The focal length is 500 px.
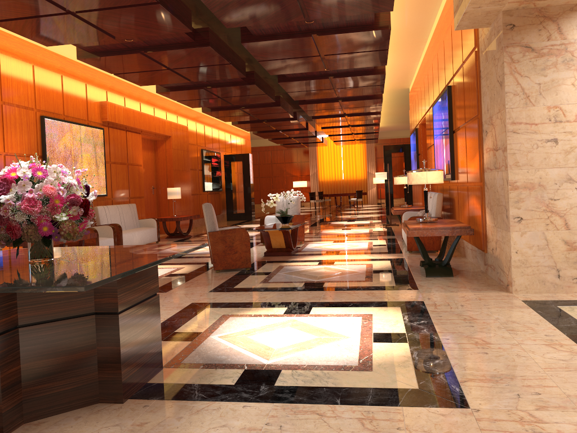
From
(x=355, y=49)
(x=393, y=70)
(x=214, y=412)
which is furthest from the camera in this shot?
(x=393, y=70)

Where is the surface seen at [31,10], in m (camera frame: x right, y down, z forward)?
(-2.94, -2.12, 5.71)

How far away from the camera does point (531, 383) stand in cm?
272

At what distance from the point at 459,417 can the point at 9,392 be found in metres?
2.17

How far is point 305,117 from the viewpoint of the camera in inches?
854

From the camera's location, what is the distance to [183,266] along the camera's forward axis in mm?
7665

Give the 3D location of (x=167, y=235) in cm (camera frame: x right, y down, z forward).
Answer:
(-330, 105, 1355)

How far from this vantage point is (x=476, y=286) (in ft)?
17.2

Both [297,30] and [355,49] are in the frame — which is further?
[355,49]

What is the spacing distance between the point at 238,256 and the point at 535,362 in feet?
14.7

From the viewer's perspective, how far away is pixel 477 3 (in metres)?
4.57

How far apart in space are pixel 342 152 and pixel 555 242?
24905 millimetres

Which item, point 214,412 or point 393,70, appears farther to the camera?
point 393,70

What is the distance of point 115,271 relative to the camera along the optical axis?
2.50 metres

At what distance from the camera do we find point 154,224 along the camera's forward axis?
11.4m

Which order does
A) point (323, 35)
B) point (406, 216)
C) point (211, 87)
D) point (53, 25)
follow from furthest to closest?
point (211, 87), point (406, 216), point (323, 35), point (53, 25)

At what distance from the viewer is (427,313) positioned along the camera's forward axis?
168 inches

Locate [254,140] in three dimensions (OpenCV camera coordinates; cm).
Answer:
(-205, -341, 3049)

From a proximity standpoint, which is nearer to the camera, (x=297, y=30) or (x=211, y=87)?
(x=297, y=30)

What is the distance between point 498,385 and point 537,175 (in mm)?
2712

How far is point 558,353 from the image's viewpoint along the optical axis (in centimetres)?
316

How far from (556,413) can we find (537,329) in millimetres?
1435

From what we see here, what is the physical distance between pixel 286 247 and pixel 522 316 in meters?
4.80
